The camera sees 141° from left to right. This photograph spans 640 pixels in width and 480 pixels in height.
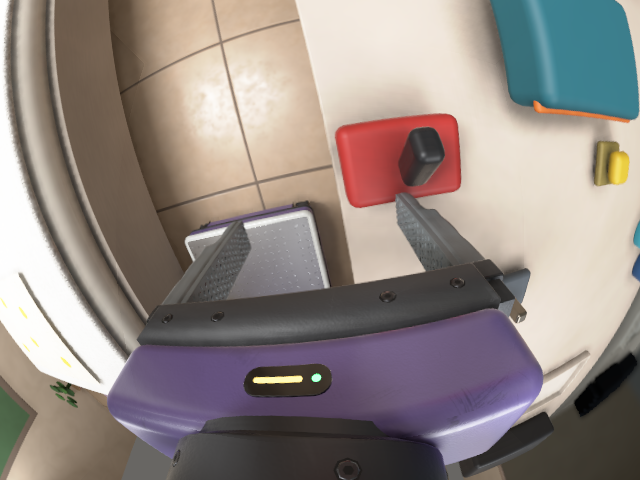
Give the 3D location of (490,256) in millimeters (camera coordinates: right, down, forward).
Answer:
(194, 19, 251)

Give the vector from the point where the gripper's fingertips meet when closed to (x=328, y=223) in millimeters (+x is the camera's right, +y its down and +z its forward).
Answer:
(36, -56, 907)

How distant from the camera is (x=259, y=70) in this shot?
0.807 meters

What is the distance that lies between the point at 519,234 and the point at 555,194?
0.072m

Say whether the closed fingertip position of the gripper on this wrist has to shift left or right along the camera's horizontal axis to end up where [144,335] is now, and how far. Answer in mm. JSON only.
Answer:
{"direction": "left", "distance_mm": 57}

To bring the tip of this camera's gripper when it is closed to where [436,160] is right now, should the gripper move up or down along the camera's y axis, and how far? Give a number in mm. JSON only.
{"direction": "up", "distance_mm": 27}

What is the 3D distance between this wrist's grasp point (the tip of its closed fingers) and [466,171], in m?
0.147

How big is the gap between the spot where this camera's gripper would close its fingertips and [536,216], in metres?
0.256

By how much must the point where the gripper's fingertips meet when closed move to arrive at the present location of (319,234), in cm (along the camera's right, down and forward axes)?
(-0.2, -0.9, 85.1)

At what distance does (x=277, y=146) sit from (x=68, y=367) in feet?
4.521

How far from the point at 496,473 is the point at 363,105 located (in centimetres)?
262.8

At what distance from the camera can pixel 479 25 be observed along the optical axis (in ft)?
0.474

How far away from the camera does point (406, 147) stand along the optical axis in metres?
0.132

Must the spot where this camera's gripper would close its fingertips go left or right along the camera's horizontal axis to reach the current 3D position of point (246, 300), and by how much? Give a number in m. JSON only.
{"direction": "left", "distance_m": 0.023}

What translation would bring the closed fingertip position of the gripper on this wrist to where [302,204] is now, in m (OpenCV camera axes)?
(-0.067, -0.122, 0.797)

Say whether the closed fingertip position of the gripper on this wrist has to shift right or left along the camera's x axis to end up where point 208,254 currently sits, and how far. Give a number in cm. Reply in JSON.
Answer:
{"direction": "left", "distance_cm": 6.4}

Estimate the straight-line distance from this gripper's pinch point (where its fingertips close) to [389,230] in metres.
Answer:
0.083

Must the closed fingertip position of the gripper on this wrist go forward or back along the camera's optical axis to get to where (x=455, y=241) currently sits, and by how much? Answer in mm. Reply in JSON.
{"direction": "back", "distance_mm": 82}

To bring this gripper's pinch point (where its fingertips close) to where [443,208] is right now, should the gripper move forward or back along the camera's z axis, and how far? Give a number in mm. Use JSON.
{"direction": "forward", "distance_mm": 41}

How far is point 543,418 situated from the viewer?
0.546 meters
